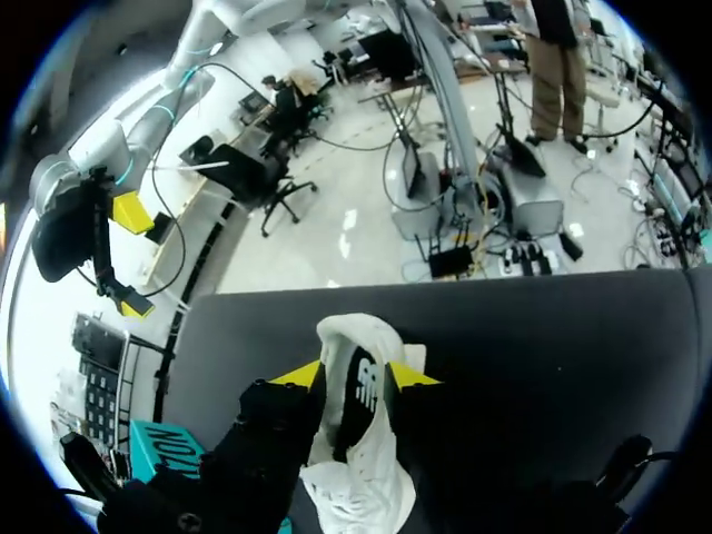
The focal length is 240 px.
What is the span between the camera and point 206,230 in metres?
2.61

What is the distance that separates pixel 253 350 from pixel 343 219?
1364mm

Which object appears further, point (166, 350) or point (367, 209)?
point (166, 350)

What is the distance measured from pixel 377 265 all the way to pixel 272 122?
291.9cm

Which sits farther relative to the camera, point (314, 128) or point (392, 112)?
point (314, 128)

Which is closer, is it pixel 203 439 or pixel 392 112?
pixel 203 439

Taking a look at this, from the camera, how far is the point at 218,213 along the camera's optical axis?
2.76m

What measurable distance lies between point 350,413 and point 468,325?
0.17 meters

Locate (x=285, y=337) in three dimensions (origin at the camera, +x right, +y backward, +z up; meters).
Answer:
(-0.118, -0.366, -0.107)

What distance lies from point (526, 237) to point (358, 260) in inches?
36.42

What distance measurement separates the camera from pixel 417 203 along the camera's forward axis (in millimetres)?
940

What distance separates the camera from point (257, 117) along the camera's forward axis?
2.87 metres

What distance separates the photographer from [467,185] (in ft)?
2.92

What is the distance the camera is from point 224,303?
1.697 ft

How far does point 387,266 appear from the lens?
4.146ft

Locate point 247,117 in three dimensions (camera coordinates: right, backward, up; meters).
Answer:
(-1.800, -2.941, 2.566)

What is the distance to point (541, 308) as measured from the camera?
20.5 cm
